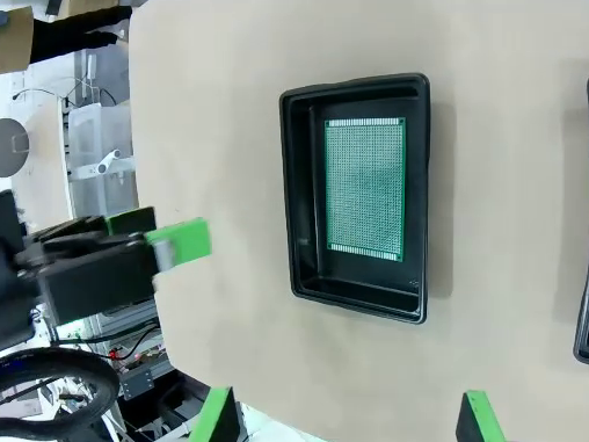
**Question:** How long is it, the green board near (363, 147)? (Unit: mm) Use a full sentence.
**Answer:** The longest measurement of the green board near (363, 147) is around 120 mm.

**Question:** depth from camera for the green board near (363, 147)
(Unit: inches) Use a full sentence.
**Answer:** The range from the camera to the green board near (363, 147) is 13.4 in.

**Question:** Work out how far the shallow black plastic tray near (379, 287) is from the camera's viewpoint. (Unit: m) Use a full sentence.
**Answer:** The shallow black plastic tray near (379, 287) lies at roughly 0.371 m from the camera.

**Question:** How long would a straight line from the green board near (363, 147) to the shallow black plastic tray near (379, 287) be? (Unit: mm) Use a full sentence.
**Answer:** The shallow black plastic tray near (379, 287) lies at a distance from the green board near (363, 147) of about 123 mm.

